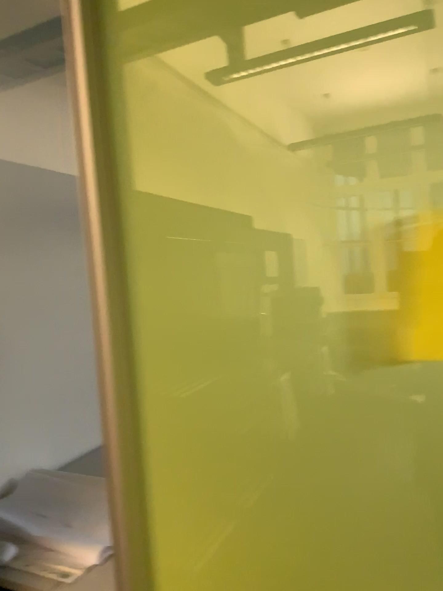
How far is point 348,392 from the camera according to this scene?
0.82 metres

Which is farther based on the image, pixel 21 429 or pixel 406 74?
pixel 21 429

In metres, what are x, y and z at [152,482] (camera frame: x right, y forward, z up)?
(-0.14, 1.00, -0.39)

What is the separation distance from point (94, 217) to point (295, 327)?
0.44 metres

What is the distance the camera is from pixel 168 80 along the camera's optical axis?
0.94 metres

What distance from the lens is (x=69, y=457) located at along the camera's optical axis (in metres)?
2.15

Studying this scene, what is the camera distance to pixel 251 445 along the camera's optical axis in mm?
905

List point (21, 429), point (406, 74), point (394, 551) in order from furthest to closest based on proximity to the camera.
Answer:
point (21, 429) → point (394, 551) → point (406, 74)

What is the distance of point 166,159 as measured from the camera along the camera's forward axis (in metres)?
0.95

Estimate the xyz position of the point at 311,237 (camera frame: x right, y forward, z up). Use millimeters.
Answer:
(155, 836, 87)

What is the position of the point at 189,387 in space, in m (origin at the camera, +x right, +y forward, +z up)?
(-0.06, 0.96, -0.19)

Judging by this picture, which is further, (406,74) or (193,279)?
(193,279)

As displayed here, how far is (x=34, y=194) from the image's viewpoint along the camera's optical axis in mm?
2148

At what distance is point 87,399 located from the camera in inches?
88.2

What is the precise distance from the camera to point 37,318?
2090mm

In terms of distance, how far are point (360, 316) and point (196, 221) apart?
350 millimetres

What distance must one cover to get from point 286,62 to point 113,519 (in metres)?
0.94

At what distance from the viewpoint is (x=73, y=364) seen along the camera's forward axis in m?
2.24

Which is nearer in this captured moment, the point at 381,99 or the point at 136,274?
the point at 381,99

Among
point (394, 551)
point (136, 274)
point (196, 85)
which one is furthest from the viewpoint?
point (136, 274)

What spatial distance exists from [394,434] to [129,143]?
28.5 inches

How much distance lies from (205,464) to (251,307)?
0.32m

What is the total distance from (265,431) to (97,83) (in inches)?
28.9
